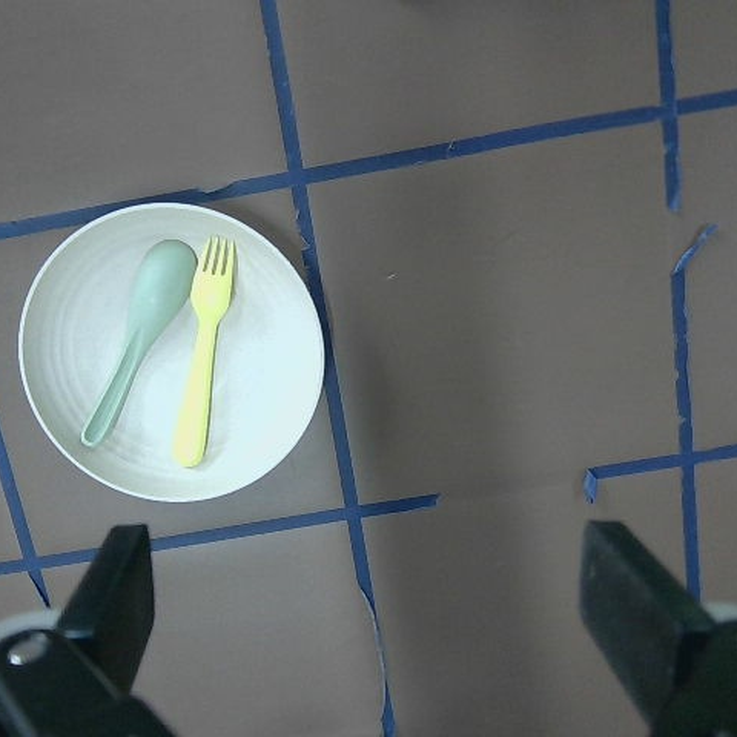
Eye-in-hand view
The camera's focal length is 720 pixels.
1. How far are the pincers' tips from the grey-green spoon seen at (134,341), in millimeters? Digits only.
348
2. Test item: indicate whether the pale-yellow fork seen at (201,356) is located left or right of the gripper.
left
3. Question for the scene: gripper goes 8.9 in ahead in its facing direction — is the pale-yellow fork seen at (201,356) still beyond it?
yes
